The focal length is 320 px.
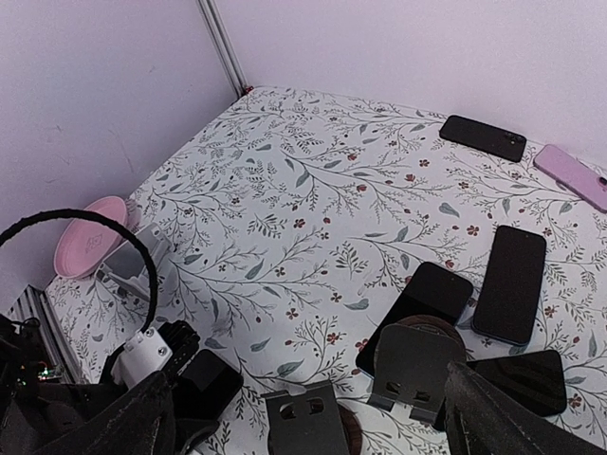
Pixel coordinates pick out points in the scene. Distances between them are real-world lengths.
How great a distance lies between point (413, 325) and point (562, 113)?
1.345ft

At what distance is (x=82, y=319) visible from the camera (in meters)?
0.435

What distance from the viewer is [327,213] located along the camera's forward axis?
45.1 centimetres

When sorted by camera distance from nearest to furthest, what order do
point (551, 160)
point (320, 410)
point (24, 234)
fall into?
point (320, 410)
point (551, 160)
point (24, 234)

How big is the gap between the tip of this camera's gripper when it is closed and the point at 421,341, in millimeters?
165

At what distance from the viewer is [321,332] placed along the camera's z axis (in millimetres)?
345

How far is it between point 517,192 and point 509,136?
0.124 m

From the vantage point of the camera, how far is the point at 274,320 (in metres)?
0.367

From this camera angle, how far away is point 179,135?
0.747 meters

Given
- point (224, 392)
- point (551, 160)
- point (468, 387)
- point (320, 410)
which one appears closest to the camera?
point (468, 387)

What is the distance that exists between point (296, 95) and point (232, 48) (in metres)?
0.228

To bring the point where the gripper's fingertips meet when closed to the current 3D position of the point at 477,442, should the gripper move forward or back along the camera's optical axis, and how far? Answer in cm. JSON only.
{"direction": "back", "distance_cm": 2.2}

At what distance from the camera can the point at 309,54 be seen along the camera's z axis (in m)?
0.617

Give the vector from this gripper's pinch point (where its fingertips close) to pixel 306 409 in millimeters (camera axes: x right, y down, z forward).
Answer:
(0, 120, 176)

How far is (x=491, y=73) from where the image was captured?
1.363ft

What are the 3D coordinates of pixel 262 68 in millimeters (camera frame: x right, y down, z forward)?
(-105, -387, 730)

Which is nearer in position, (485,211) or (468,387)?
(468,387)

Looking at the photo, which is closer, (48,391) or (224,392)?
(48,391)

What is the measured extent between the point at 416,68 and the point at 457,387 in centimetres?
54.8

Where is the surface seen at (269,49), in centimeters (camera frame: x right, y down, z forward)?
(-8.1, -40.5, 66.8)

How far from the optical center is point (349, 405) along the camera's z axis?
0.285 meters

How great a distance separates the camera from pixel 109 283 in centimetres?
47.1

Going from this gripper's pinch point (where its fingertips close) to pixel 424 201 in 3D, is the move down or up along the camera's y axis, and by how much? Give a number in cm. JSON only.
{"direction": "up", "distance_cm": 8.5}

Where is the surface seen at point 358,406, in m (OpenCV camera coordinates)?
(0.053, 0.179, 0.283)

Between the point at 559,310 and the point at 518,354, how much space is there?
0.250 ft

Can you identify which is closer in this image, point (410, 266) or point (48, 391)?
point (48, 391)

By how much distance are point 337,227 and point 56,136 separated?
58.2 centimetres
